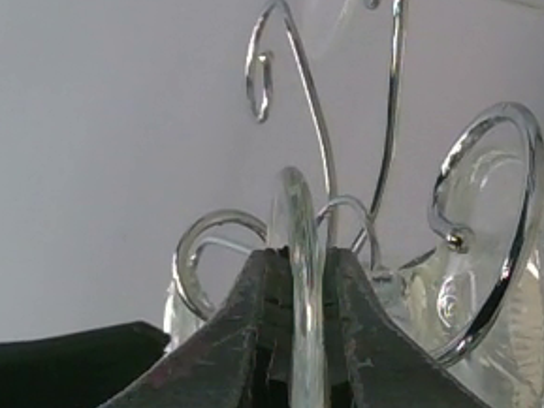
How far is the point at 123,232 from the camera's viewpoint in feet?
2.151

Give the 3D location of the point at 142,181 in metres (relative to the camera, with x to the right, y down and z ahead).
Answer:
(-0.100, -0.019, 0.645)

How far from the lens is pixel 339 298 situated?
0.372ft

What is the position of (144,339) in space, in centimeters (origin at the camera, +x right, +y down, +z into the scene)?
(-4.1, 4.4, 27.1)

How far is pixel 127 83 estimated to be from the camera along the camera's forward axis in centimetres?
61.7

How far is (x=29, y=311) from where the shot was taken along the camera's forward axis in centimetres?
66.0

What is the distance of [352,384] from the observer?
0.280ft

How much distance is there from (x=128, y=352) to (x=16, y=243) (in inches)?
15.72

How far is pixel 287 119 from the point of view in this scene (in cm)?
65.3

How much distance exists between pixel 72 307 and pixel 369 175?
263 mm

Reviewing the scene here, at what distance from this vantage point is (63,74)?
0.605m

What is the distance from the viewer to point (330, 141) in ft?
2.184

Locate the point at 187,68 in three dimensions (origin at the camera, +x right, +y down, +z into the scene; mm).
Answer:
(-64, -104, 623)

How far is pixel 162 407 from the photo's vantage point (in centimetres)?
7.9

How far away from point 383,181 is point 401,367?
58.2 cm
